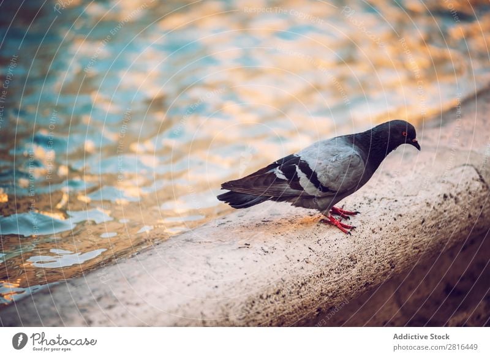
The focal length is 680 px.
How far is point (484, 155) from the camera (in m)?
1.183
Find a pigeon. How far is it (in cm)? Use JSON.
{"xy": [322, 171], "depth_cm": 98.9}
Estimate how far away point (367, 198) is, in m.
1.105
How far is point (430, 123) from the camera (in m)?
1.299
